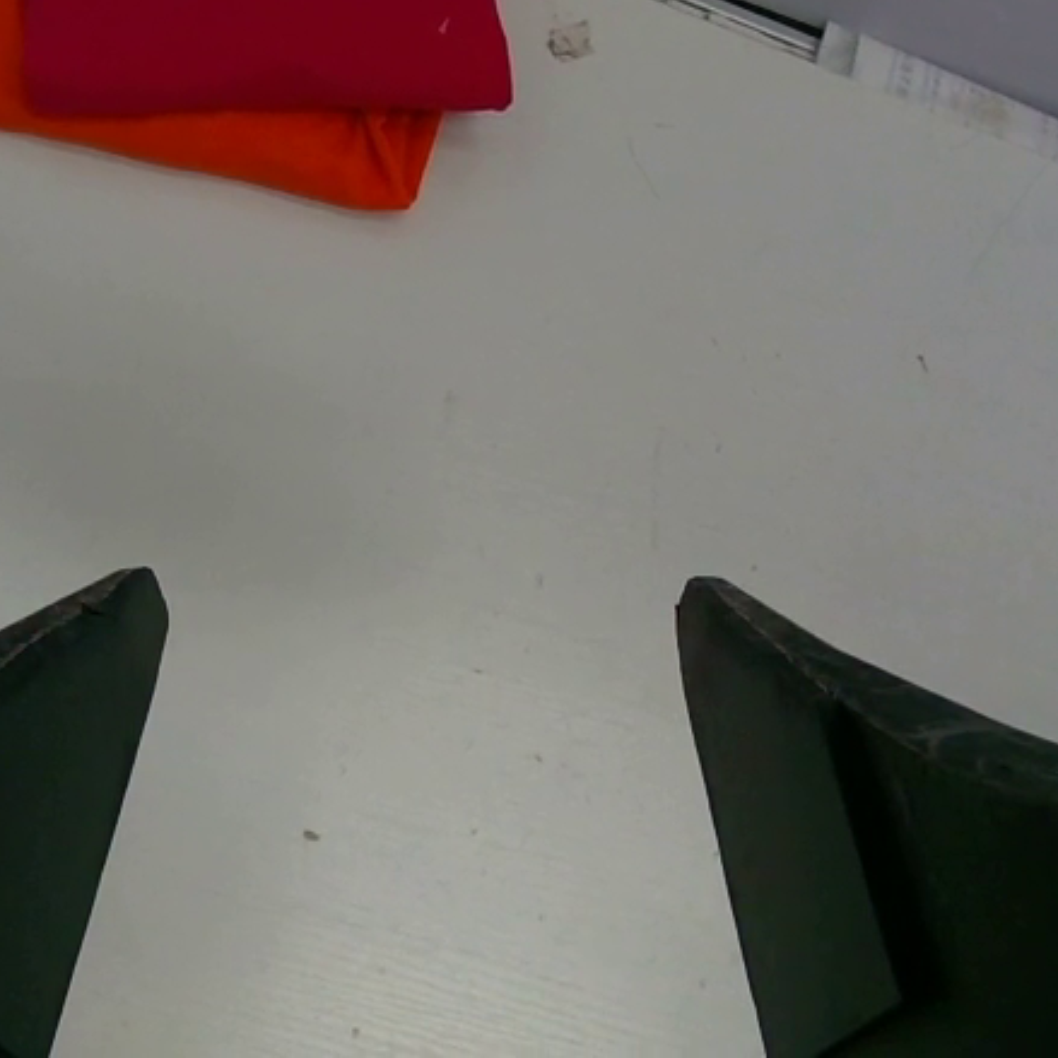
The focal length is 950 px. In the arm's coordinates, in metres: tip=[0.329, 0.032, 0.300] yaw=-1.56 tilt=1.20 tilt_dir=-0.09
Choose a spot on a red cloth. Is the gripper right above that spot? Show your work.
Red cloth: pixel (165, 8)
Spot straight below the gripper: (290, 716)
Offset right in the picture ~ -0.078 m
Offset up in the picture ~ 0.316 m
Picture right, in the arm's axes = (cos(yaw), sin(yaw)) = (cos(-1.56), sin(-1.56)) = (0.011, -1.000)
Picture up, in the arm's axes = (-sin(yaw), cos(yaw)) = (1.000, 0.011)
Move = offset right * picture right + offset up * picture up = -0.078 * (0.011, -1.000) + 0.316 * (1.000, 0.011) = (0.315, 0.081) m
New position = tip + move = (0.329, 0.032) + (0.315, 0.081) = (0.644, 0.113) m
Distance to move = sqrt(0.315**2 + 0.081**2) = 0.325 m
Lined up (within 0.02 m)? 0.325 >= 0.02, so no
